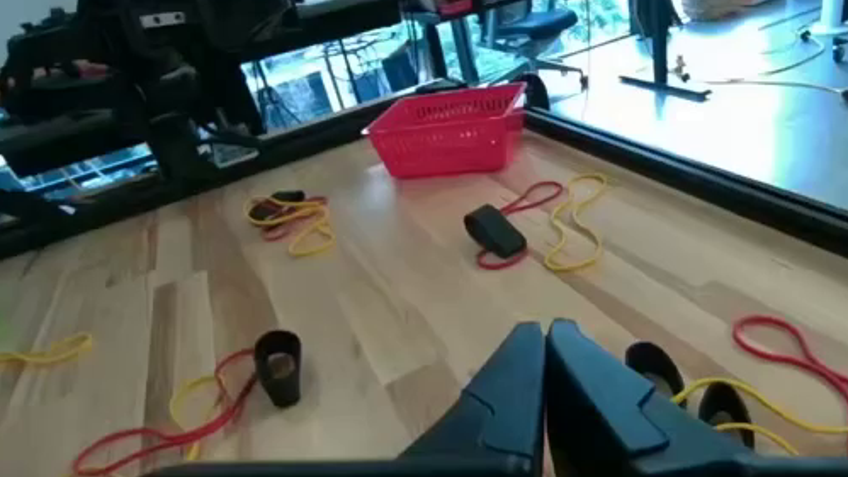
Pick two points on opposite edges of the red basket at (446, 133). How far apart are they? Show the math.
Physical span: about 15.1 cm
Edge pixels: (372, 143), (522, 125)
Span in the image = sqrt((522 - 372)^2 + (143 - 125)^2) = 151 px
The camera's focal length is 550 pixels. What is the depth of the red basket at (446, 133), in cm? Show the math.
Depth = focal length * physical span / span in the image = 550 * 15.1 / 151 = 55.0 cm
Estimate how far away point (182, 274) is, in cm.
48.4
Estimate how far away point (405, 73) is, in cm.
326.5
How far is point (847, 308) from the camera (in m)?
0.297
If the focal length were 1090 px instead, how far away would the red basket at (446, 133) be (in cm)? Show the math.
Depth = focal length * physical span / span in the image = 1090 * 15.1 / 151 = 109.0 cm
